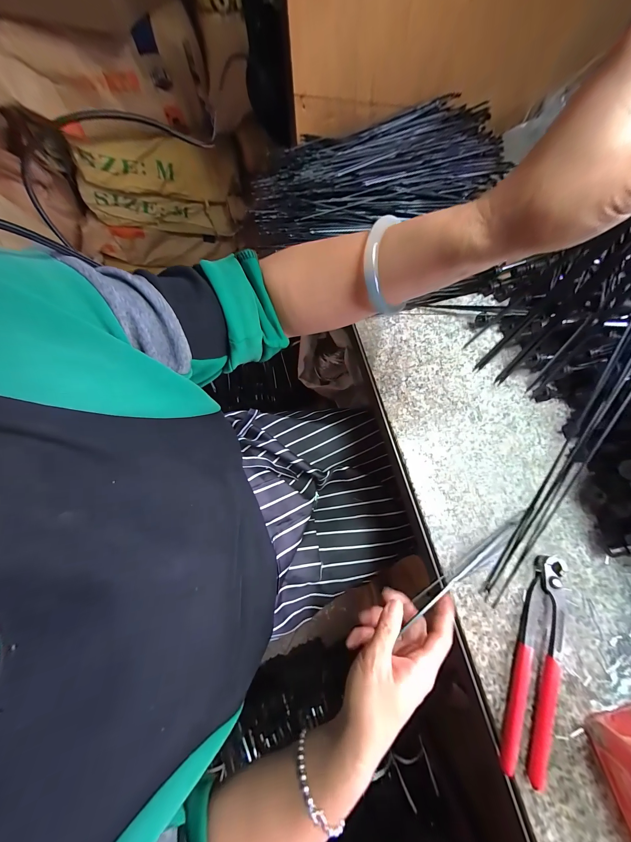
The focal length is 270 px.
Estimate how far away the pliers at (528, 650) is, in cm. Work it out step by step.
Opposite edges: (544, 555), (513, 777)
Physical size across the line of sight ≈ 22.6 cm
Size in pixels = √((544 − 513)² + (777 − 555)²) = 224 px
Depth = focal length × physical size / size in pixels = 270 × 22.6 / 224 = 27.2 cm
